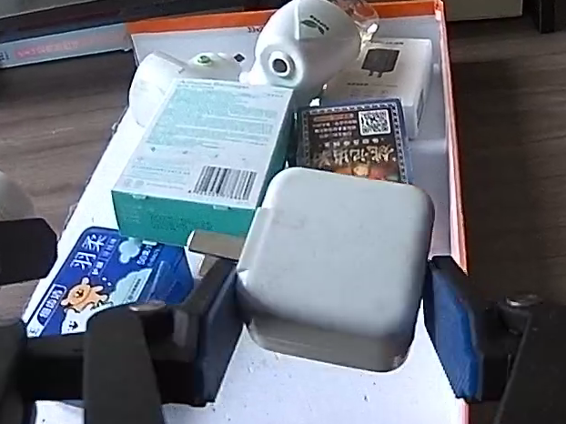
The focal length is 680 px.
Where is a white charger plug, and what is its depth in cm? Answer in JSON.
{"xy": [335, 267], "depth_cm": 13.0}
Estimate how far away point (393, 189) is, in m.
0.143
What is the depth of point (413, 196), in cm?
14.1
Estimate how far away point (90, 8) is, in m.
0.464
